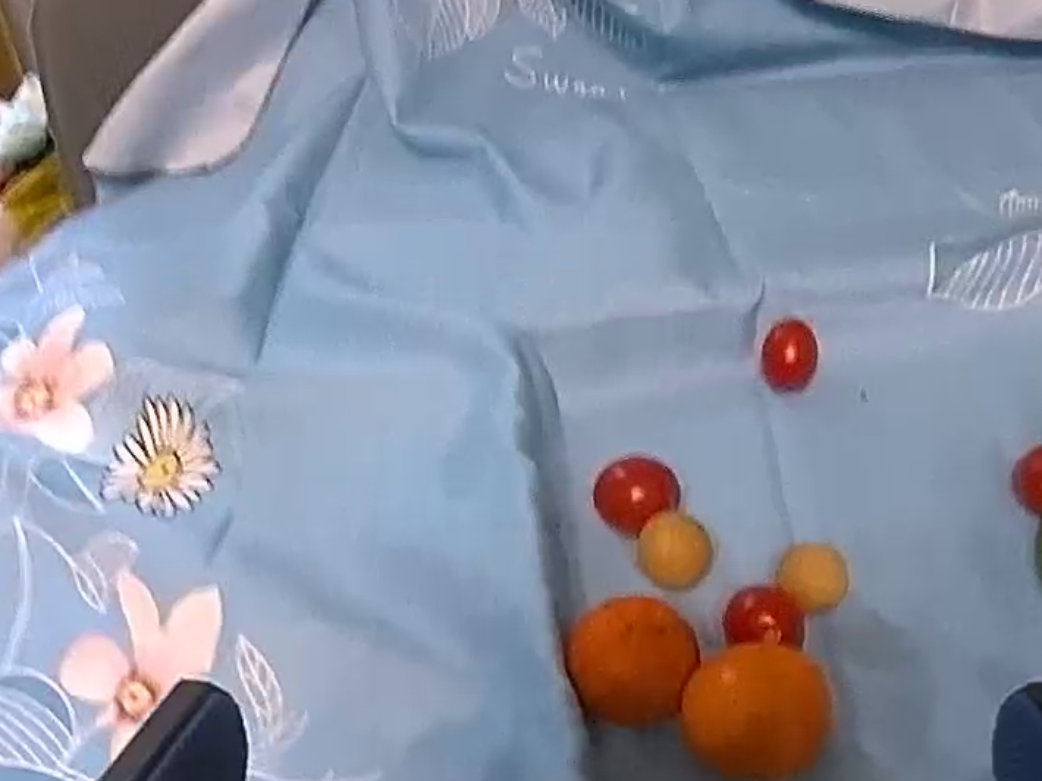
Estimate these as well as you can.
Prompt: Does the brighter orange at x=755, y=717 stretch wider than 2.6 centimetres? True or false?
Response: True

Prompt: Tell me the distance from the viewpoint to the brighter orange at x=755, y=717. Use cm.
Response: 24.6

